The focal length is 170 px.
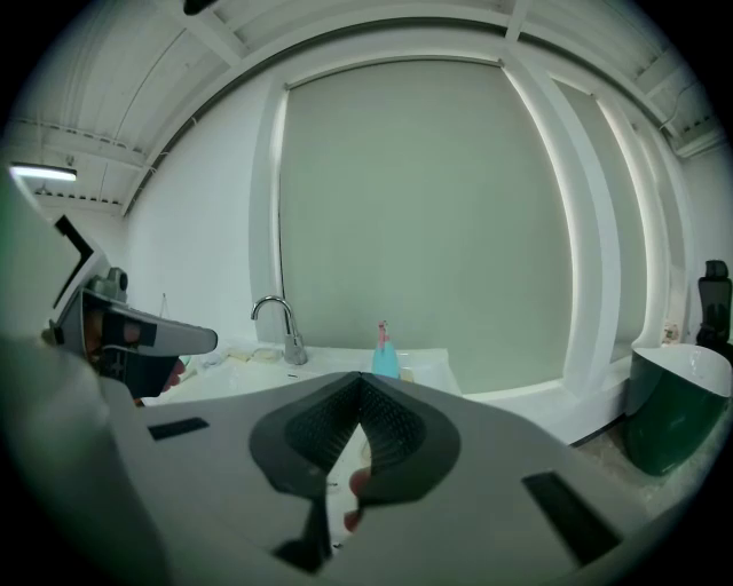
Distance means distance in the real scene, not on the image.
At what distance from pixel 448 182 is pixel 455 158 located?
137 millimetres

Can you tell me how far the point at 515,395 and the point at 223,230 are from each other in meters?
1.65

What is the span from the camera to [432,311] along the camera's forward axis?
71.2cm

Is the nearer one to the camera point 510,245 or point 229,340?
point 510,245

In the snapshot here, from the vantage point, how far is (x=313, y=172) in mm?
755

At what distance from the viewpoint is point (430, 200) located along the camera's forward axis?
66.8cm

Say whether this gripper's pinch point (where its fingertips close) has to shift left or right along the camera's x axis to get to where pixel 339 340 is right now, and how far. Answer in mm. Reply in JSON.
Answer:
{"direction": "left", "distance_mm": 126}

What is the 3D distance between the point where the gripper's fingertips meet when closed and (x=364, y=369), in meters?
0.47

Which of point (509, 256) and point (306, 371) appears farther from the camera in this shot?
point (509, 256)

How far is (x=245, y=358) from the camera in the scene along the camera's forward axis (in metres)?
0.59

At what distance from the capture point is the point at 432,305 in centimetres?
70.9

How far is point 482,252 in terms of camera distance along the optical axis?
64.6 centimetres

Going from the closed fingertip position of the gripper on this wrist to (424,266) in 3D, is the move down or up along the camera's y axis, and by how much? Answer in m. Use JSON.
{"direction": "up", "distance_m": 0.155}

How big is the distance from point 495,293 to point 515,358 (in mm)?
355

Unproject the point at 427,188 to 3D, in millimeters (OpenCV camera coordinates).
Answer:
(262, -443, 664)

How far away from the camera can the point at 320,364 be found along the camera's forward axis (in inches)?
22.17

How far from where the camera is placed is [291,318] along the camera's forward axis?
0.55 meters

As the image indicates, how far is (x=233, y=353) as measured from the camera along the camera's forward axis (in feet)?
2.05

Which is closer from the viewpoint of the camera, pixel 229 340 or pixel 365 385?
pixel 365 385

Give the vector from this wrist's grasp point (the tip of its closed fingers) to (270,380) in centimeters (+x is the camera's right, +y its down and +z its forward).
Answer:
(-34.0, 27.2, 42.9)

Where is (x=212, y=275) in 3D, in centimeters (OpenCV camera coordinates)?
(-78.3, -7.7, 70.3)

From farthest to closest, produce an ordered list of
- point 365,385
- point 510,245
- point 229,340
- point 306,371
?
point 229,340 → point 510,245 → point 306,371 → point 365,385

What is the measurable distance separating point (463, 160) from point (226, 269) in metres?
1.20

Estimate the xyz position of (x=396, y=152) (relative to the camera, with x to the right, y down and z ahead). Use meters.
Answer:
(0.136, -0.636, 0.669)

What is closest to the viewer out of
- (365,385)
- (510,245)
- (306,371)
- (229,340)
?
(365,385)

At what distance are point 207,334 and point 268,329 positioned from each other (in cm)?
71.6

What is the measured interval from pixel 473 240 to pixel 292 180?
93.1 centimetres
